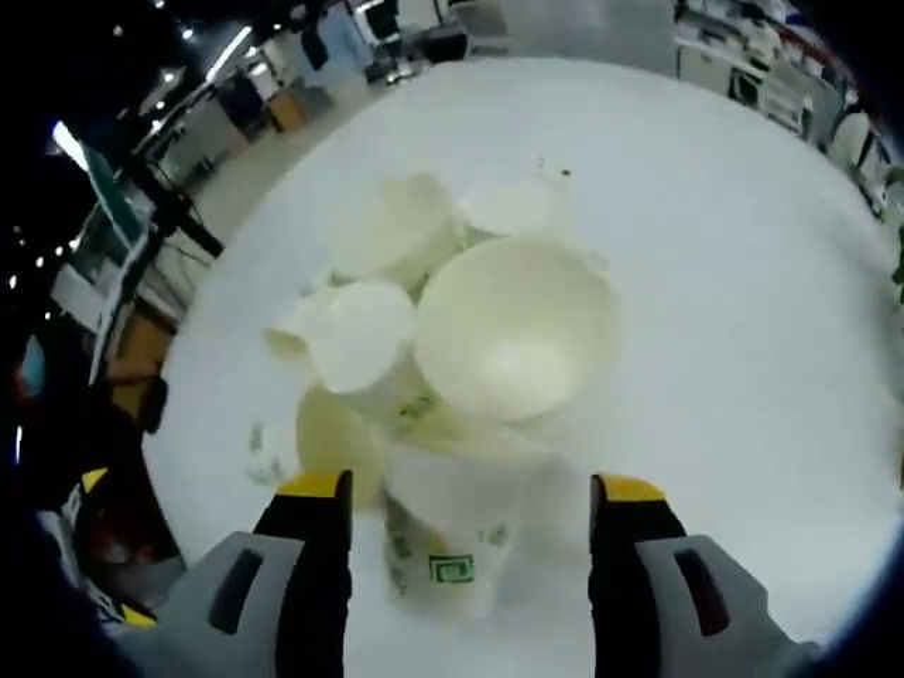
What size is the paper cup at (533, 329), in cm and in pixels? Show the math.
True size ≈ 7.0 cm
Edge pixels: (415, 329), (610, 329)
Size in the image = 610 - 415 = 195 px
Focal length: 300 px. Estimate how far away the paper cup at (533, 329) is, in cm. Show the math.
Distance from the camera = focal length * true size / size in the image = 300 * 7.0 / 195 = 10.8 cm
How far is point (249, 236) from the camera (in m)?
0.361
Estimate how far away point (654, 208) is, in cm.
20.6
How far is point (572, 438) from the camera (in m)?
0.154
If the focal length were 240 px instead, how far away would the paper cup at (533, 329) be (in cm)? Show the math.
Distance from the camera = focal length * true size / size in the image = 240 * 7.0 / 195 = 8.6 cm
